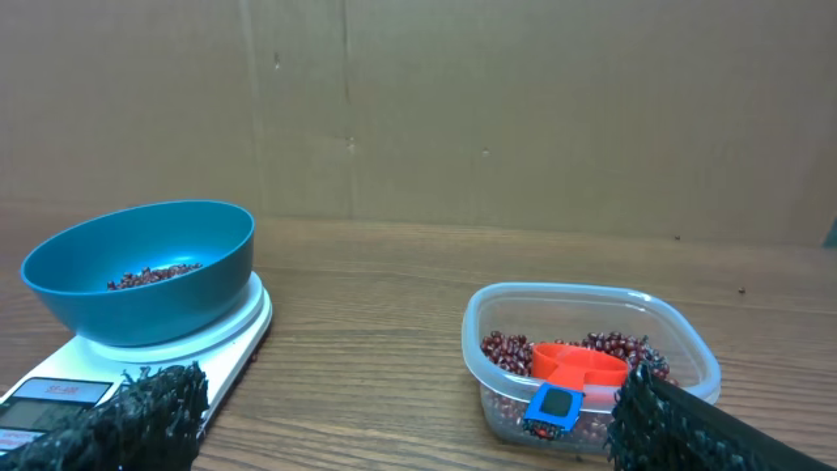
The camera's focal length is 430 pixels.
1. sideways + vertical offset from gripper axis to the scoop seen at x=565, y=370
You'd move 89 millimetres right and 108 millimetres down.
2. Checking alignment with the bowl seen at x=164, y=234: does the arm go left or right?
Left, as far as I can tell.
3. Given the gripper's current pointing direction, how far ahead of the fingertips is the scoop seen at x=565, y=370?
125 millimetres more.
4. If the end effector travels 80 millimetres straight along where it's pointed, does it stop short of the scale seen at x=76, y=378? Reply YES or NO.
YES
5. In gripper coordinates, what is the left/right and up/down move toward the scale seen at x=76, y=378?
Shift 258 millimetres left and 161 millimetres down.
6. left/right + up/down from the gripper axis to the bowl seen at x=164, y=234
The gripper should go 254 millimetres left and 106 millimetres down.
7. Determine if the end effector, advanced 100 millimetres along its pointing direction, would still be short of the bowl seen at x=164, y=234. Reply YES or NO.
YES
